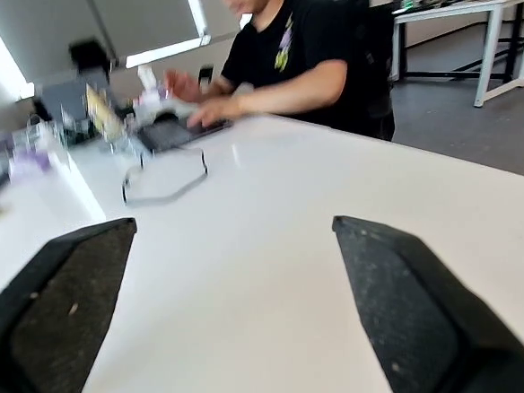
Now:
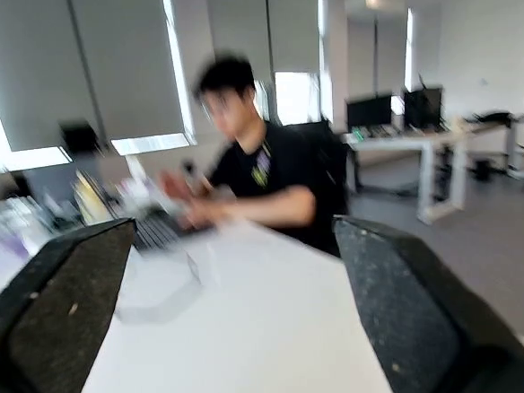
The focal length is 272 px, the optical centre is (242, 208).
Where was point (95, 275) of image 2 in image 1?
on the gripper
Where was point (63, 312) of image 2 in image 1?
on the gripper
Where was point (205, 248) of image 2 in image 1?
[217, 144]
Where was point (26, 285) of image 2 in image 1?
on the gripper
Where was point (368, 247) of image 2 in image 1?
on the gripper
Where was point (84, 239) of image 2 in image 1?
on the gripper
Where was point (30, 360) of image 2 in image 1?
on the gripper
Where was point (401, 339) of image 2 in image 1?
on the gripper
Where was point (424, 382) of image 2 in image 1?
on the gripper
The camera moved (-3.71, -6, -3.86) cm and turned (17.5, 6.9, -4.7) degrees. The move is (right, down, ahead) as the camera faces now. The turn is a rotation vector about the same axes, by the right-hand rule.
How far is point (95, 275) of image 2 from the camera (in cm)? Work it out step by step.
Same point in image 1: it moves with the camera, so can't triangulate
Depth ≈ 7.6 cm
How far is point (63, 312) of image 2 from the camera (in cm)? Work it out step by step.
Same point in image 1: it moves with the camera, so can't triangulate
Depth ≈ 6.3 cm
